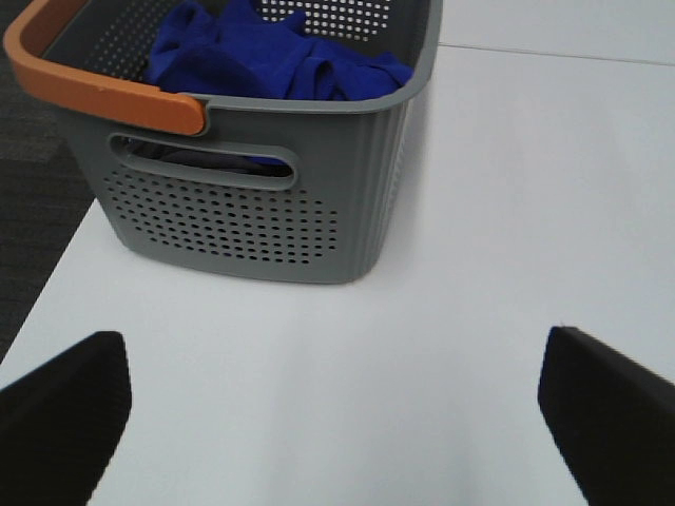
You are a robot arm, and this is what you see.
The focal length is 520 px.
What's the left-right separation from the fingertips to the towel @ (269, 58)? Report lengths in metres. left: 0.055 metres
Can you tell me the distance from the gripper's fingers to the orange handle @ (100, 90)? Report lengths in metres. 0.236 metres
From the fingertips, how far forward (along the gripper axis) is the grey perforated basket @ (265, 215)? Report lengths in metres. 0.239 metres
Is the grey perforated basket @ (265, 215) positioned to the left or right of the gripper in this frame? left
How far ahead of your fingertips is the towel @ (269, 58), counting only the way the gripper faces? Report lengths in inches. 16.0 inches
